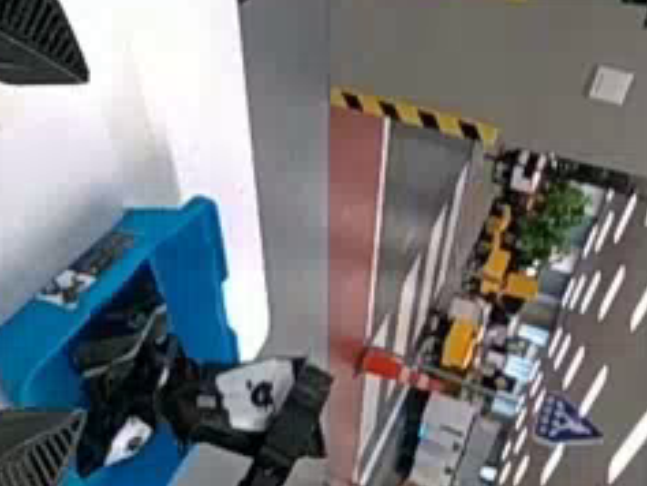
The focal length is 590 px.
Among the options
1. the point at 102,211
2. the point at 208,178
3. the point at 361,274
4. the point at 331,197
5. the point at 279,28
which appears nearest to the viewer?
the point at 102,211

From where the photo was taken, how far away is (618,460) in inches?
226.41

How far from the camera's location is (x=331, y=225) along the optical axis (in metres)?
3.451

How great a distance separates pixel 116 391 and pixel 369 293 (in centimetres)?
426.4

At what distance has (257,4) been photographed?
2.030 meters

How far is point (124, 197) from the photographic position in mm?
525

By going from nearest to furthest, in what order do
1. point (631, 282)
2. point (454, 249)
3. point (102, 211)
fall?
point (102, 211)
point (631, 282)
point (454, 249)

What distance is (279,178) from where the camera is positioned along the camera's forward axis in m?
2.634

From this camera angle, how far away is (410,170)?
473.7 centimetres

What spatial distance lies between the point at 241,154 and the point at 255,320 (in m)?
0.294

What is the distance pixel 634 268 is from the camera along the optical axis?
7.503 meters

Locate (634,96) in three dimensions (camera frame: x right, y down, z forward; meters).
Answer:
(1.144, -0.540, 2.219)

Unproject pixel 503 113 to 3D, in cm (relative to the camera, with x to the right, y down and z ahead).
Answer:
(74.3, -53.9, 248.2)

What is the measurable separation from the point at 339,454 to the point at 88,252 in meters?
5.316

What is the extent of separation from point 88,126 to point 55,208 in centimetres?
7.0

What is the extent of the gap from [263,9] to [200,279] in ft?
5.638

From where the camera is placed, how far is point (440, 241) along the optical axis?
7.097 metres

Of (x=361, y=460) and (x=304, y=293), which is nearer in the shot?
(x=304, y=293)

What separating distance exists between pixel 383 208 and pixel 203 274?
385.0cm

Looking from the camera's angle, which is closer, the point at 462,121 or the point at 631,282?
the point at 462,121

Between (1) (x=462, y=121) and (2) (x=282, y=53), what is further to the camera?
(1) (x=462, y=121)

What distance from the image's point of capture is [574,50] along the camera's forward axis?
2214 mm

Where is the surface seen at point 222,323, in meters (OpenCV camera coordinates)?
(-0.109, 0.086, 0.629)
